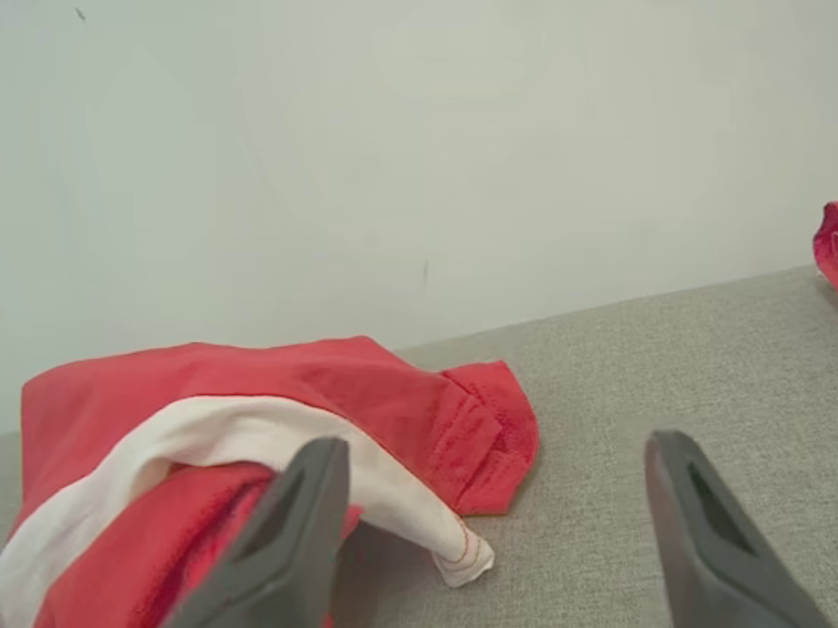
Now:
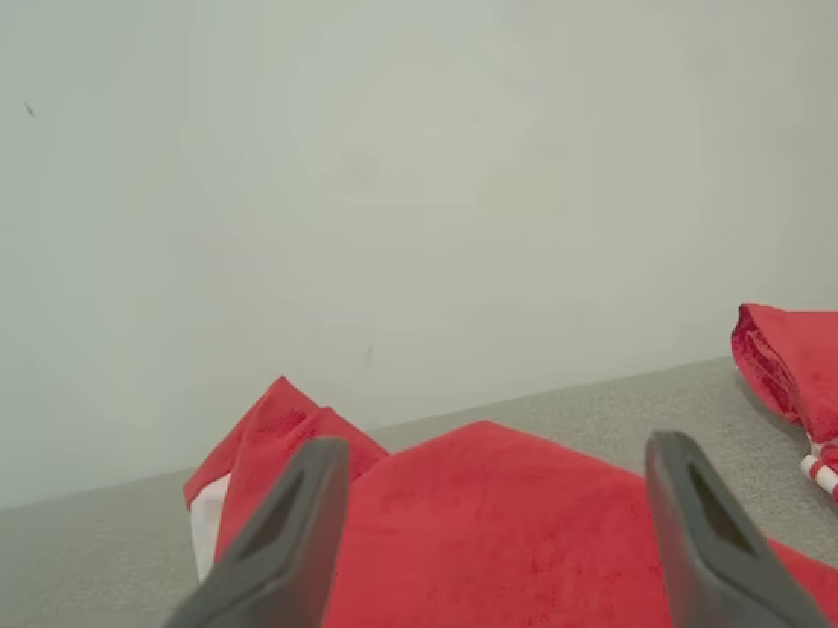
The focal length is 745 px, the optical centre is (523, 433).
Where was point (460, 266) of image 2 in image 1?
[518, 176]
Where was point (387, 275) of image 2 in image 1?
[442, 186]
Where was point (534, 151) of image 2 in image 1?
[599, 50]
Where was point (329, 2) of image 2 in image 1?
out of view
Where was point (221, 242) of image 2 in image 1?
[273, 151]
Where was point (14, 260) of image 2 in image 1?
[66, 172]
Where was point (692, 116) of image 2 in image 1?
[769, 10]
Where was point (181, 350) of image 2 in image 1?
[234, 265]
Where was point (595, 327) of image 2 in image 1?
[657, 242]
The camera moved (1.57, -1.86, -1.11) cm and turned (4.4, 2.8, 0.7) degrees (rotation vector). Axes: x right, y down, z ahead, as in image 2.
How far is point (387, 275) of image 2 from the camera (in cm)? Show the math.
Same point in image 1: (442, 186)
Lens distortion: small
Without the rotation = (442, 186) rotated by (-4.4, -2.8, -0.7) degrees = (404, 248)
Disparity in y = 248 - 275 = -27 px
Pixels from centre = 248 - 433 = -185 px
Depth = (focal length * move down - pixels from centre * move ahead) / disparity = (745 * (-1.86) - (-185) * (-1.11)) / (-27) = (-1385.7 - 205.35) / (-27) = -1591.05 / (-27) = 58.9 cm
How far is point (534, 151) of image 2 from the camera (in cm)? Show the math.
Same point in image 1: (599, 50)
Lens distortion: small
Without the rotation = (599, 50) rotated by (-4.4, -2.8, -0.7) degrees = (556, 120)
Disparity in y = 120 - 151 = -31 px
Pixels from centre = 120 - 433 = -313 px
Depth = (focal length * move down - pixels from centre * move ahead) / disparity = (745 * (-1.86) - (-313) * (-1.11)) / (-31) = (-1385.7 - 347.43) / (-31) = -1733.13 / (-31) = 55.9 cm
